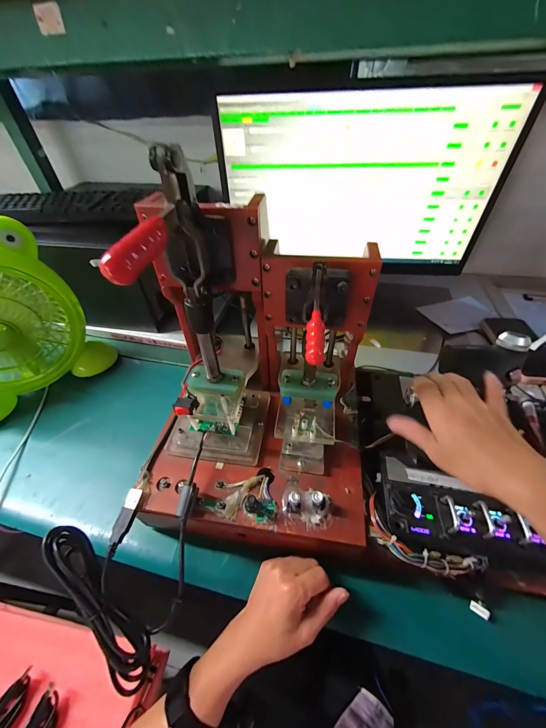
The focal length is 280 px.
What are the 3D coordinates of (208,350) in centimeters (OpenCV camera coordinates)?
(-6.7, -1.4, 29.1)

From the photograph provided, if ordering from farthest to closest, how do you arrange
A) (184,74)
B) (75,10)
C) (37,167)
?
(37,167) > (184,74) > (75,10)

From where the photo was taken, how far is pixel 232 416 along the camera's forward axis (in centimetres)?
30.4

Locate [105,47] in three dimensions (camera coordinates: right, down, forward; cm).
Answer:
(-17.8, -33.6, 29.8)

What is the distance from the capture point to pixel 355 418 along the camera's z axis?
36.3cm

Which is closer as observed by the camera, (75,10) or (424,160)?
(75,10)

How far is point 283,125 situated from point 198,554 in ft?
2.099

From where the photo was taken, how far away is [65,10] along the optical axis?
279mm

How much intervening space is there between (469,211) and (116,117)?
0.853 meters

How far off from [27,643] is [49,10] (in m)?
0.823

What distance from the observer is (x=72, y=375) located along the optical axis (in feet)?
1.764

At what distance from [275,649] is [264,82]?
0.864 m

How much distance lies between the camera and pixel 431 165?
478mm

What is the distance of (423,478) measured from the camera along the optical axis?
0.313 m

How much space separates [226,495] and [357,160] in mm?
567

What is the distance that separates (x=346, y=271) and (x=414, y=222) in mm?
422

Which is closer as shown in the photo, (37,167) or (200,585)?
(200,585)

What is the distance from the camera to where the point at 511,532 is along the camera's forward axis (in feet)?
0.890

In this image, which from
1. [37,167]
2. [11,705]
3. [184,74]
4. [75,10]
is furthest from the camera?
[37,167]

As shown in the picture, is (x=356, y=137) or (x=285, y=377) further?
(x=356, y=137)

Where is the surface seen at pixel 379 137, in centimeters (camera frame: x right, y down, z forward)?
(17.4, -37.1, 45.9)

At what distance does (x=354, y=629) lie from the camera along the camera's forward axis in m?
0.295

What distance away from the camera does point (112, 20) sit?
282mm
